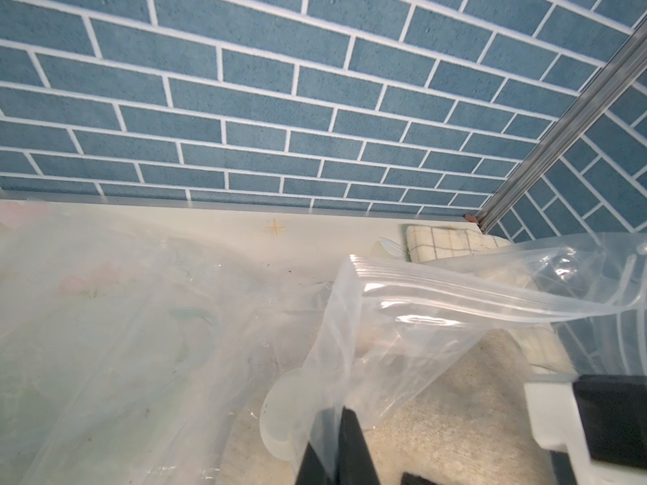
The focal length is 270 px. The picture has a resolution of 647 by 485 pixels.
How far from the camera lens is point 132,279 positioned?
35.3 cm

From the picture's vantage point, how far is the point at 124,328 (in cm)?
31.9

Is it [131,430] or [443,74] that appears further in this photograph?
[443,74]

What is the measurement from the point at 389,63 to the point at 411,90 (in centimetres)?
5.3

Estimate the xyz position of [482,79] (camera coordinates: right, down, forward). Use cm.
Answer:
(23.1, -21.9, 39.7)

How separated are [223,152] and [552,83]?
509 millimetres

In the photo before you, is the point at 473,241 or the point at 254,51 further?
the point at 473,241

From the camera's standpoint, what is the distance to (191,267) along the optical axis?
380mm

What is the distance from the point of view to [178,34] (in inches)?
12.02

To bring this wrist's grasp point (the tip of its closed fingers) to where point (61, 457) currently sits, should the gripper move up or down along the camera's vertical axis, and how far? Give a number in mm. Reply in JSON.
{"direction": "down", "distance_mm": 126}

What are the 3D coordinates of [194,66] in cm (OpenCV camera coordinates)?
(-14.5, -18.6, 32.7)

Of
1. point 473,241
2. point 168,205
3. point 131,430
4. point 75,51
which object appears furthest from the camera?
point 473,241

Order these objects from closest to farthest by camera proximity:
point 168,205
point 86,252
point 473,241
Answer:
1. point 86,252
2. point 168,205
3. point 473,241

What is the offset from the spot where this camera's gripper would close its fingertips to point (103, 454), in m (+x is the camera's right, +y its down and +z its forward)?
(-0.208, 0.128, 0.156)

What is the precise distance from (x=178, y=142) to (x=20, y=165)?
0.206m

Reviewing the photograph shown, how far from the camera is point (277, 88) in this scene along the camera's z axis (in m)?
0.362

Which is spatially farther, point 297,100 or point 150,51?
point 297,100

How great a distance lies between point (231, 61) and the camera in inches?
12.96

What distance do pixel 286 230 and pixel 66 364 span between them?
30.2 centimetres

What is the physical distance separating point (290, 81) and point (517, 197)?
49.2 centimetres

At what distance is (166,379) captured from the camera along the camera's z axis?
0.294m

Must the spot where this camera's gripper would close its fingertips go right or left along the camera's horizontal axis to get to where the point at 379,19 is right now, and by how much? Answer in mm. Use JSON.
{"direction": "right", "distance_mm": 62}

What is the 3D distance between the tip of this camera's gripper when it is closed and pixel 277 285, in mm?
309

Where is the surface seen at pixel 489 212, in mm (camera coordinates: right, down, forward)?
(381, -62, 608)

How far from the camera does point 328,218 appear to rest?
0.500 metres

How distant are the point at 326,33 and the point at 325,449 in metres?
0.378

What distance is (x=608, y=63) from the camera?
1.331ft
